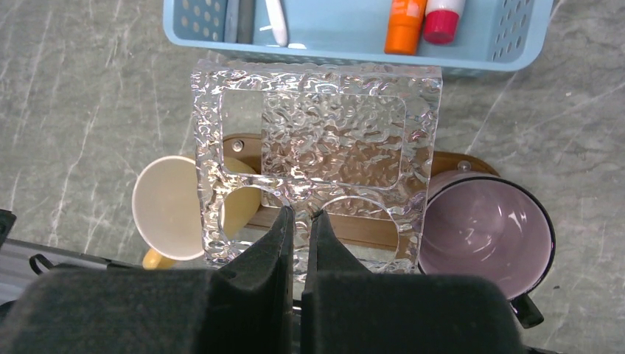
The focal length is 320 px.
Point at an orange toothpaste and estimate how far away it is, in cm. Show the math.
Position in the image: (404, 27)
Edges: (388, 23), (420, 29)
Apparent size = sqrt((420 - 388)^2 + (29 - 23)^2) = 33 px
Actual size ≈ 2.9 cm
Depth = focal length * actual size / apparent size = 320 * 2.9 / 33 = 28.1 cm
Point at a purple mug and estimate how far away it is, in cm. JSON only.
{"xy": [489, 235], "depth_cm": 28.7}
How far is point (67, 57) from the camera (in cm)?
40.0
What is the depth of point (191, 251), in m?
0.25
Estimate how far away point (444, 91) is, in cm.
31.0
